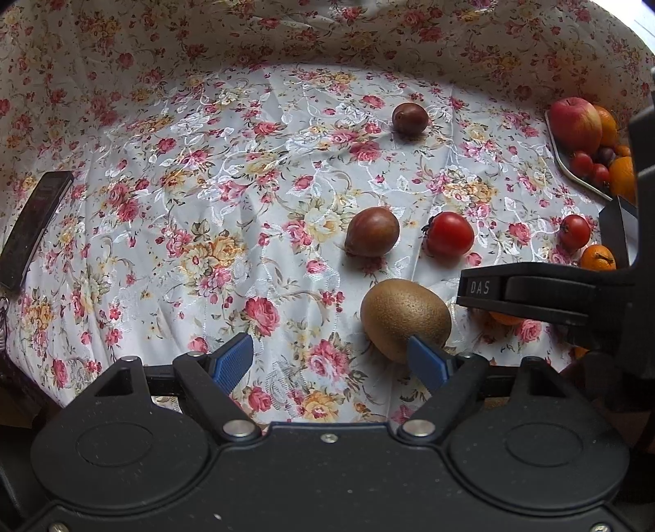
depth of pixel column 561, row 208 (centimeters): 25.6
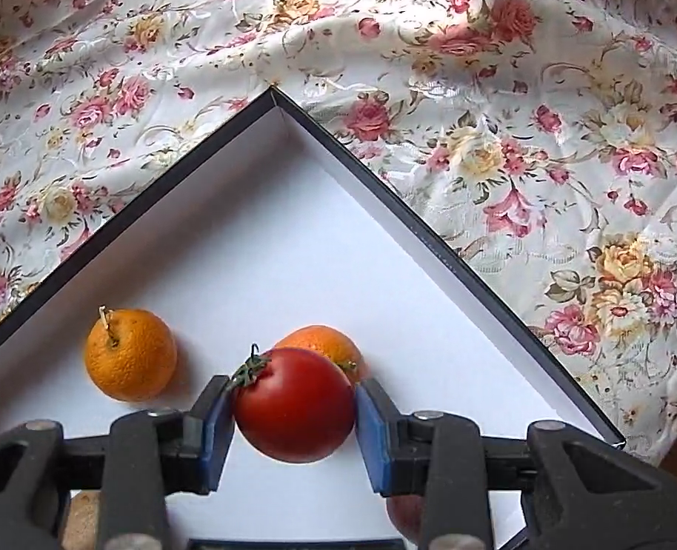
depth of pixel column 212, row 283 (centimeters): 26.4
